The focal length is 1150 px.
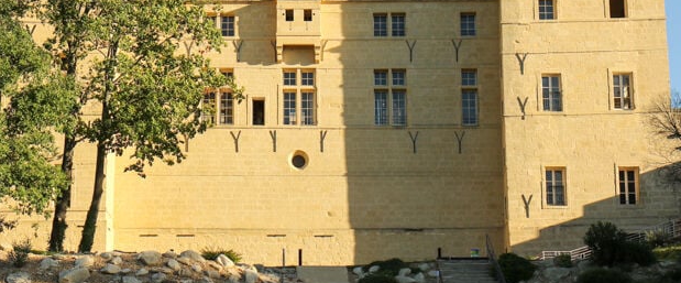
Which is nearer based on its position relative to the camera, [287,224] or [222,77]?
[222,77]

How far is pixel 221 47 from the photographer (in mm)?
35882

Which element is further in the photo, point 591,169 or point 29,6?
point 591,169

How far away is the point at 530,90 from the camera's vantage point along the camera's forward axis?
35155 millimetres

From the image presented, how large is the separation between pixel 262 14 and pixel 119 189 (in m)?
7.11

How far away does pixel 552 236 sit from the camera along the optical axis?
34284 millimetres

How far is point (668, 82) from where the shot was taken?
35.2m

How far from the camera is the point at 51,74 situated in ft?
84.3

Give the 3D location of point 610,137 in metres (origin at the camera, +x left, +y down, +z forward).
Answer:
(-8.09, -0.14, 34.99)

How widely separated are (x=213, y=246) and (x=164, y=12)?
34.3 ft

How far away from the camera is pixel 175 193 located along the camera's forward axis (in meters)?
35.2

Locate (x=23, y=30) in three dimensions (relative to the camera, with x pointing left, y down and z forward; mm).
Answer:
(7167, -2515, 25563)

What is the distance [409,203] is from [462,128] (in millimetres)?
2925

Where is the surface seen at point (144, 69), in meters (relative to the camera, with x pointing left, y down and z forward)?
(4.53, -1.66, 26.30)

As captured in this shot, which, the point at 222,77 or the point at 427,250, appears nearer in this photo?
the point at 222,77

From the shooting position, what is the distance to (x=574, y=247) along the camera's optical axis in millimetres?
34071

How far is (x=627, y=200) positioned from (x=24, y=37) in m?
18.9

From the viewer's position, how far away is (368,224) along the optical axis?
35412 millimetres

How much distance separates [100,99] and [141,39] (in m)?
1.74

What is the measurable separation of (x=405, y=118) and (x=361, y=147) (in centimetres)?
169

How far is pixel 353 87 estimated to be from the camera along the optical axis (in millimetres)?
36162
